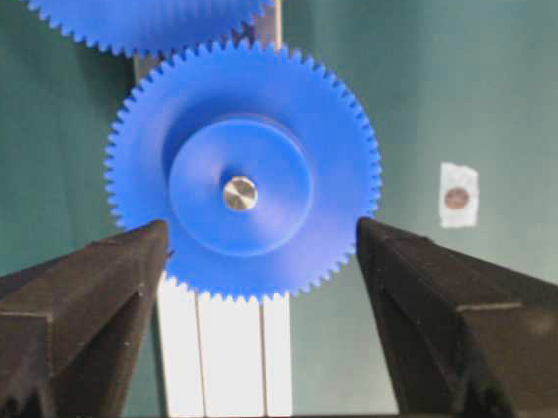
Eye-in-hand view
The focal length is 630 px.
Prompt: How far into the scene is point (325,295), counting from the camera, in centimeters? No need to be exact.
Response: Approximately 32 cm.

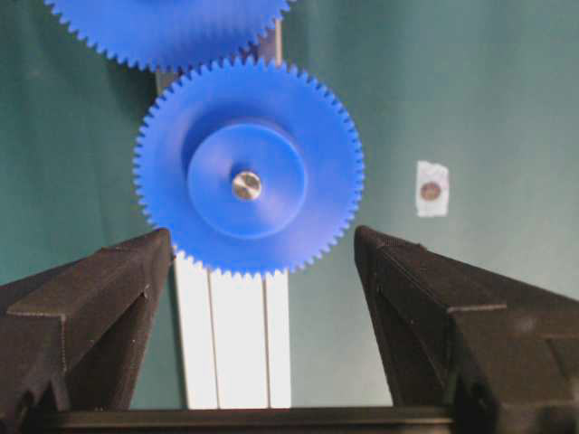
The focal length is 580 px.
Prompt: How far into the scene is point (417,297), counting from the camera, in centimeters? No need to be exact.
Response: Approximately 11 cm.

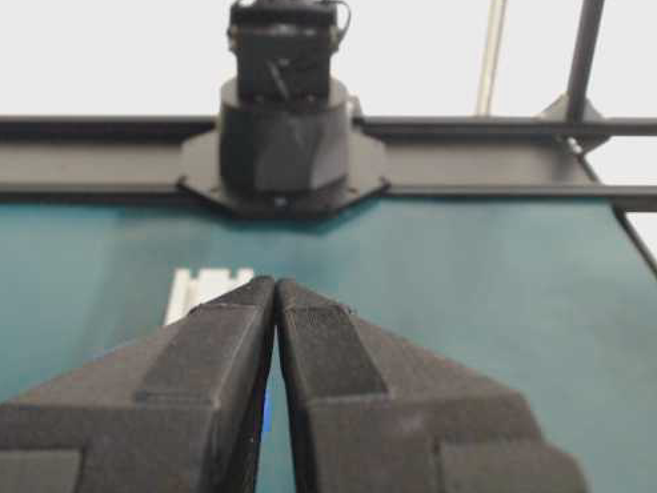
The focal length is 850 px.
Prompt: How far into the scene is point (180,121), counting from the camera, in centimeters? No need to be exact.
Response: Approximately 95 cm.

